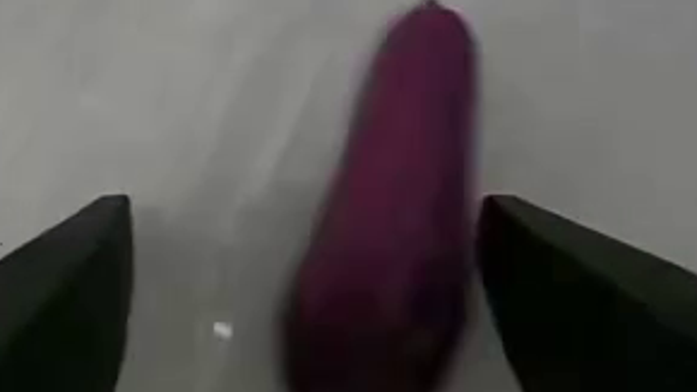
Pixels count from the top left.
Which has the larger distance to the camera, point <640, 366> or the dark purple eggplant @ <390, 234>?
The dark purple eggplant @ <390, 234>
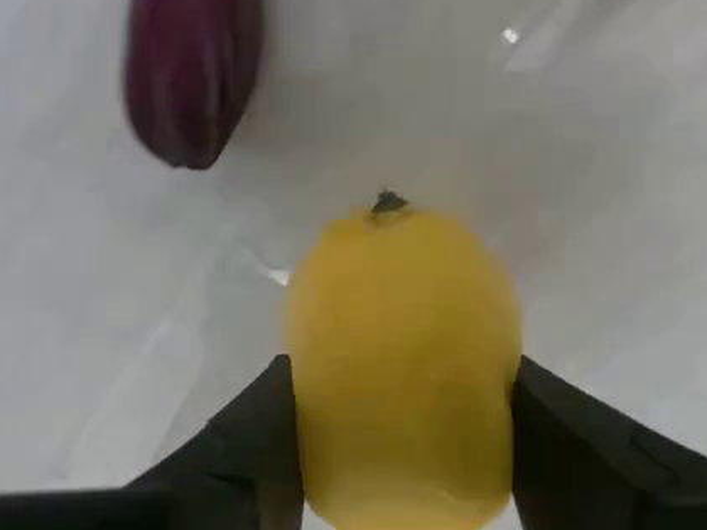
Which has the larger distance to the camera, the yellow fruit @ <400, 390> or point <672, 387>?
Point <672, 387>
